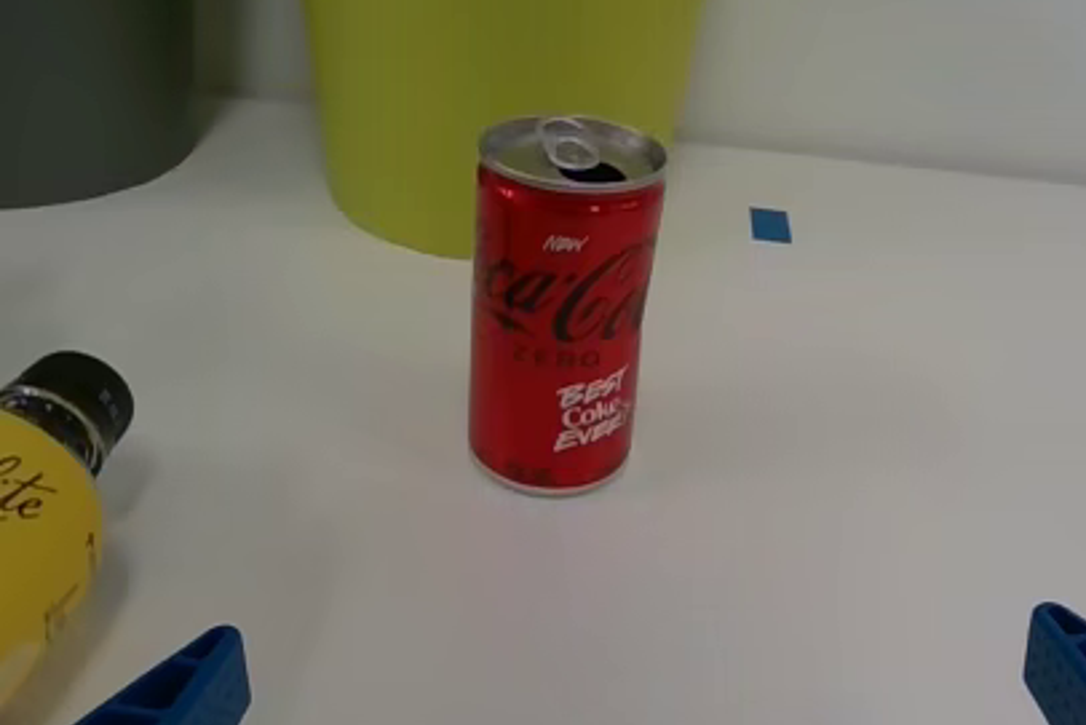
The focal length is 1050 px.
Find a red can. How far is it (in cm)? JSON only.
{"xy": [563, 306], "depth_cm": 28.5}
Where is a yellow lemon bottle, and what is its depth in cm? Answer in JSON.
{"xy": [41, 514], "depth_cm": 22.5}
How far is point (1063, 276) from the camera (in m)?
0.506
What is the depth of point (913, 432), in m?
0.377
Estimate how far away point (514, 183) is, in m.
0.271
